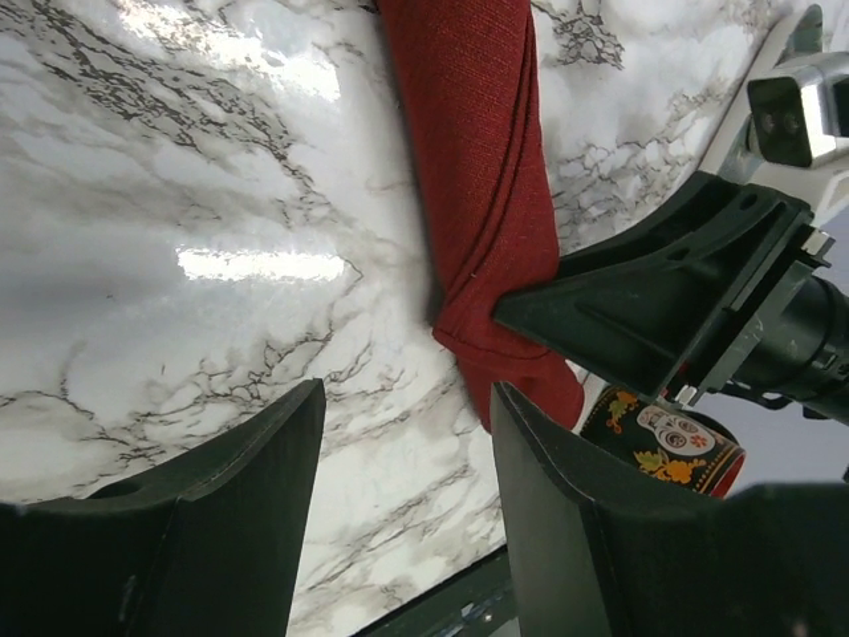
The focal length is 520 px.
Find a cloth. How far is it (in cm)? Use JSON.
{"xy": [464, 53], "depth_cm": 16.9}
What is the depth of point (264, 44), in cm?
15.3
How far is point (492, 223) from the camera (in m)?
0.20
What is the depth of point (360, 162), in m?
0.19
